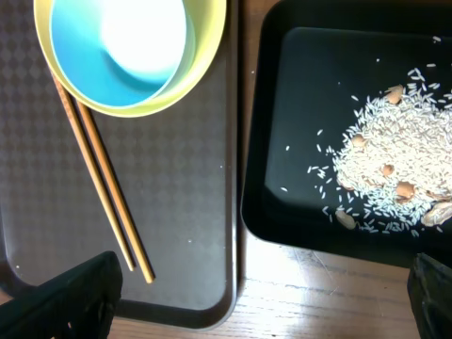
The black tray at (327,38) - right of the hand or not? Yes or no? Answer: Yes
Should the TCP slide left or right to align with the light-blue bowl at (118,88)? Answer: Left
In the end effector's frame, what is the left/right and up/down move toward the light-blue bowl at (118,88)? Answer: 133 mm left, 22 mm up
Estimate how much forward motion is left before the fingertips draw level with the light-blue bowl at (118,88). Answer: Approximately 212 mm
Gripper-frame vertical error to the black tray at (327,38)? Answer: 64 mm up
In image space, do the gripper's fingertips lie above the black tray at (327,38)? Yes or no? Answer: No
